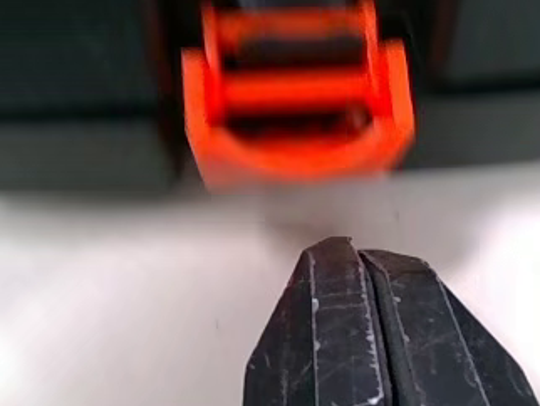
Query: What's the distance to point 10,287 from the camera position?
Result: 0.112 m
Query: Check which of point 27,156 and point 101,2 is farther from the camera.
Result: Point 27,156
Query: What's the depth of point 482,341 in this frame?
Result: 0.067 m
Query: Range to point 106,150?
Result: 0.099 m
Query: How far into the scene is point 431,39, counting from the camera?
Result: 0.088 m
